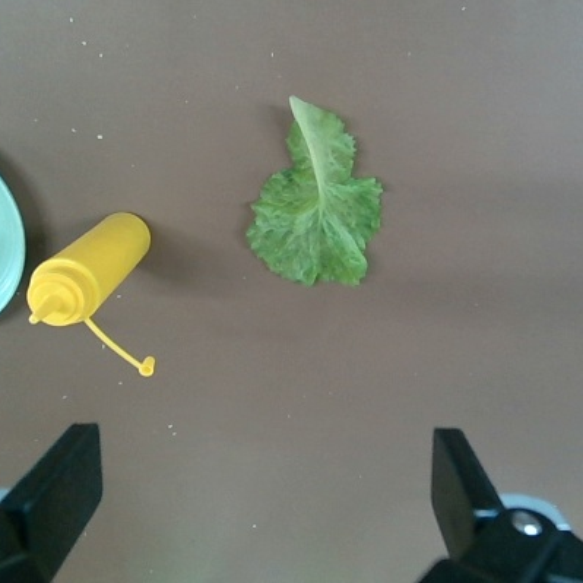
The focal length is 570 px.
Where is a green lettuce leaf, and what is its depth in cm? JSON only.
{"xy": [316, 214], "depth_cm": 48.7}
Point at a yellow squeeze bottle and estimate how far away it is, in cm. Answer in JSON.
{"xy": [73, 282], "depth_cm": 36.9}
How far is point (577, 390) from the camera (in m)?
0.56
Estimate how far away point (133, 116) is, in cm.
48.1
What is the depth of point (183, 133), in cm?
48.6
